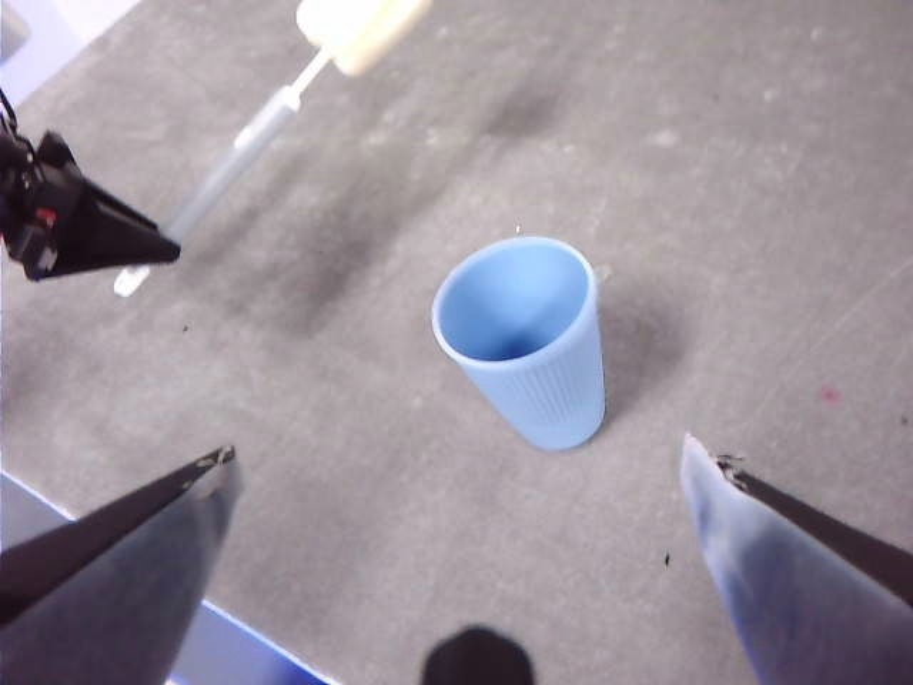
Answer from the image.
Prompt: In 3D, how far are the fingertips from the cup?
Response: approx. 8.6 inches

